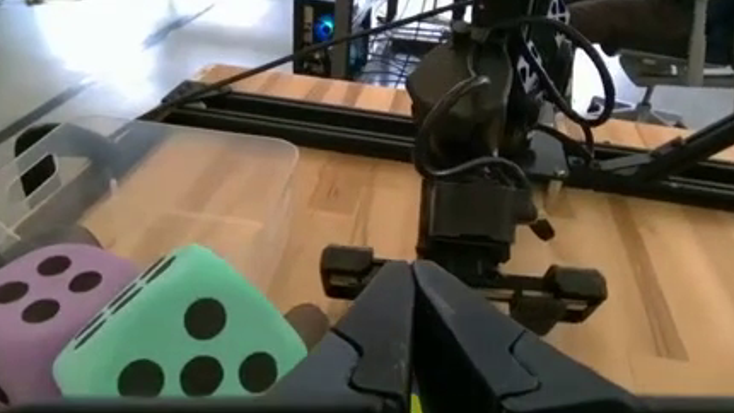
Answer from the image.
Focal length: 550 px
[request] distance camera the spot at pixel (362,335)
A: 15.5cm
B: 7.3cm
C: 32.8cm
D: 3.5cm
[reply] B
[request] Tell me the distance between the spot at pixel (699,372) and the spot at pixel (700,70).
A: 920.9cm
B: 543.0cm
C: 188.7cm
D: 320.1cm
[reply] C
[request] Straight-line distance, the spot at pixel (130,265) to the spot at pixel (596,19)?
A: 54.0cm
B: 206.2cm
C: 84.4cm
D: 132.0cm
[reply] B
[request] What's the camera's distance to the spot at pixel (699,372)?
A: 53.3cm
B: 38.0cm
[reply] B
